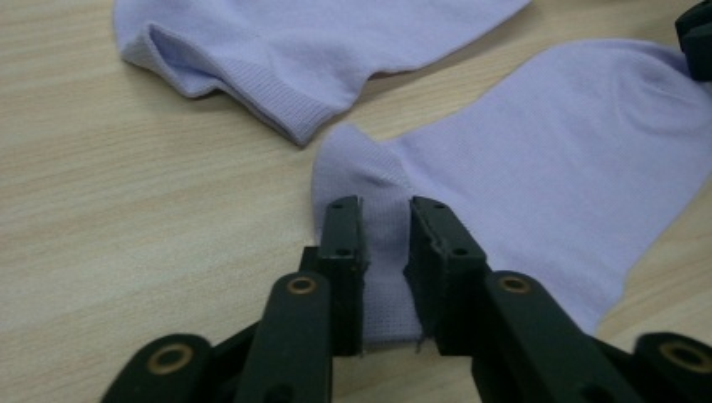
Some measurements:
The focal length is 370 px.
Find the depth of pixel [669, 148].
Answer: It's 0.154 m away.
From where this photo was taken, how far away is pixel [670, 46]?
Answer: Roughly 0.189 m.
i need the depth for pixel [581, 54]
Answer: Pixel [581, 54] sits about 0.171 m away.
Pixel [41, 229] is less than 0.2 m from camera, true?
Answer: yes
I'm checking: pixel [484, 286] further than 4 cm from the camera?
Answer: yes
